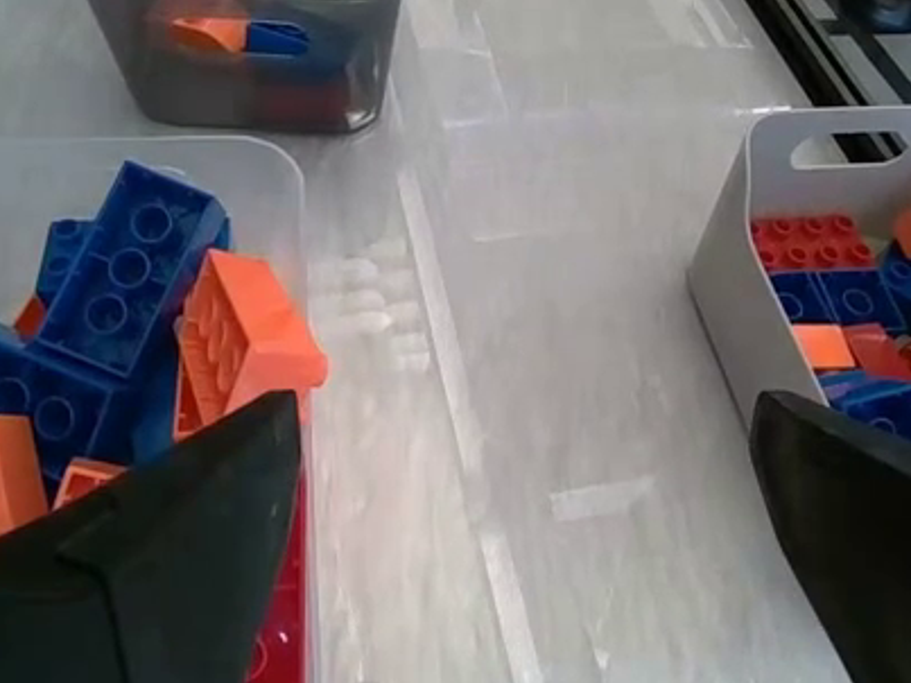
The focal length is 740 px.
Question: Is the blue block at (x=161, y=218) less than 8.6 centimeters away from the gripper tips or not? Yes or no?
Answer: No

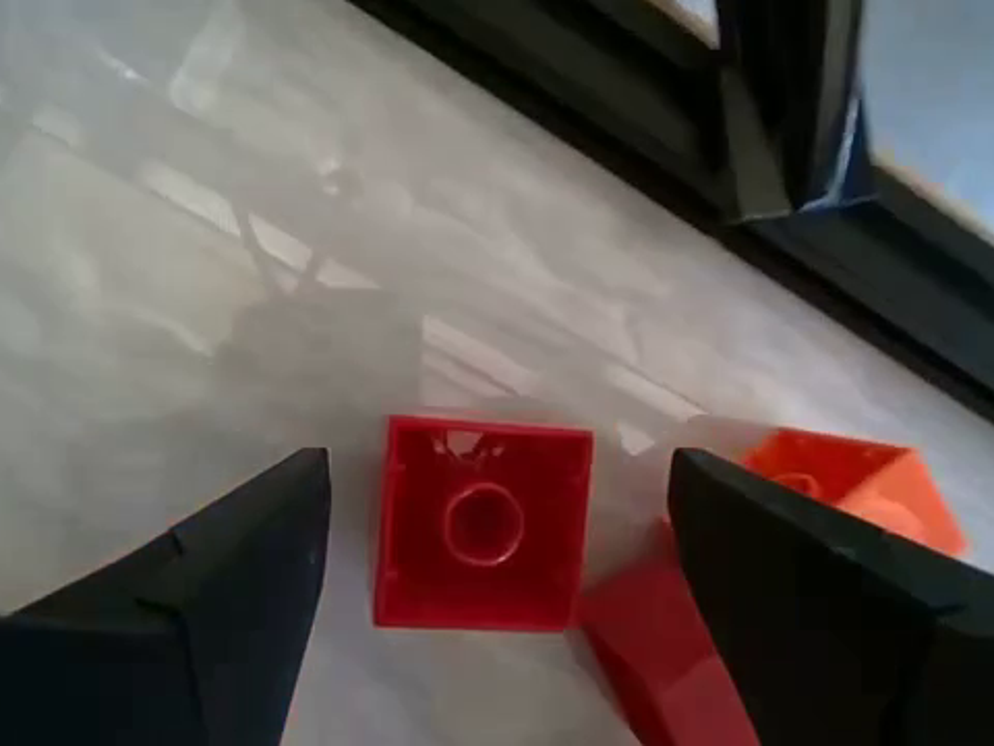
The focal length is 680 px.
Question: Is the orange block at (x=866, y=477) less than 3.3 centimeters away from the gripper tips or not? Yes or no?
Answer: No

